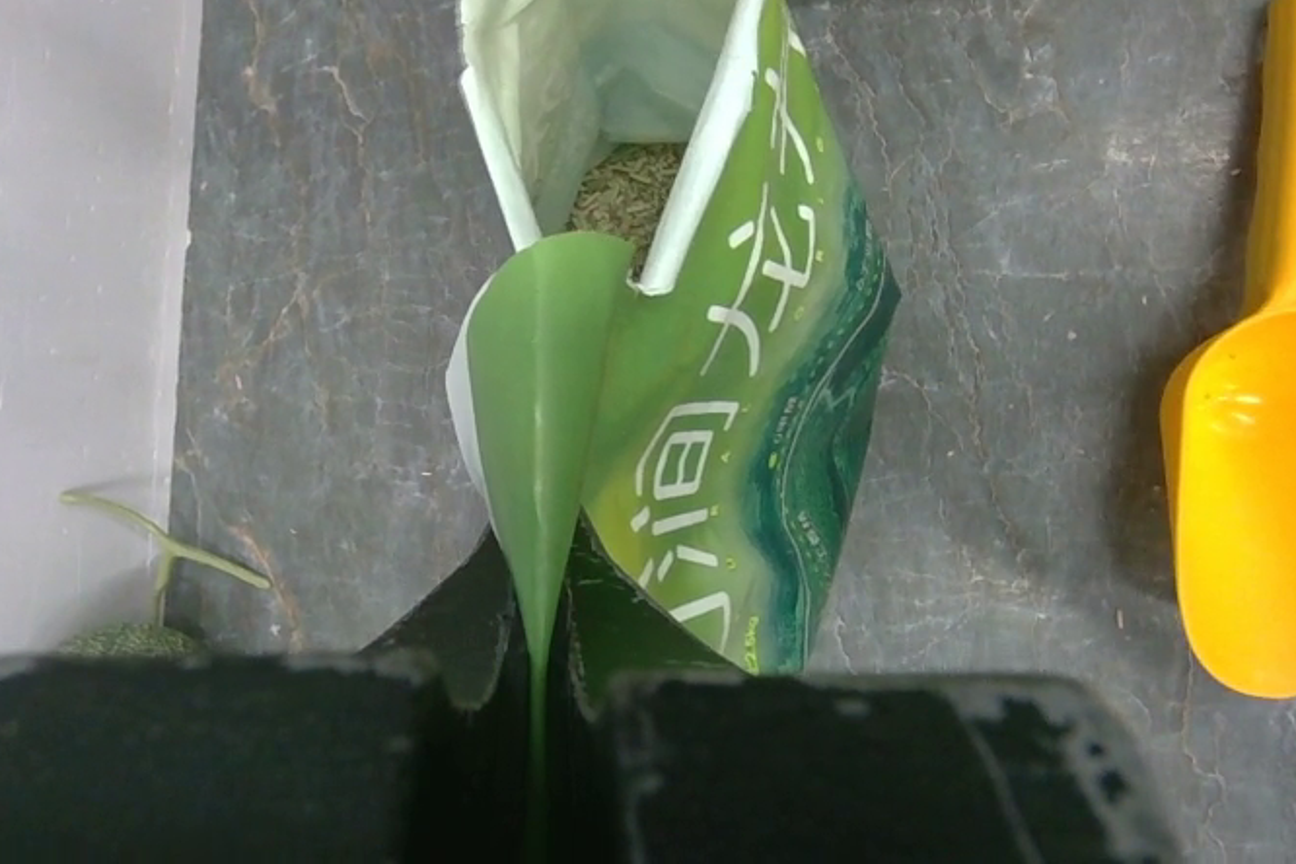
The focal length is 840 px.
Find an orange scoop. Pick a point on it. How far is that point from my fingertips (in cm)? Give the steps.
Where the fingertips would meet: at (542, 504), depth ~ 14.9 cm
Orange scoop: at (1263, 396), depth ~ 28.0 cm
Ahead = object depth - fingertip depth = 28.0 - 14.9 = 13.1 cm
Right of the fingertips ~ 24.1 cm
Down from the fingertips ~ -2.0 cm
Total distance = sqrt(ahead**2 + right**2 + down**2) = sqrt(13.1**2 + 24.1**2 + (-2.0)**2) = 27.5 cm
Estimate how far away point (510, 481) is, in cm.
10.1
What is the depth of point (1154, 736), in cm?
31.6
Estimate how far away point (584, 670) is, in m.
0.072
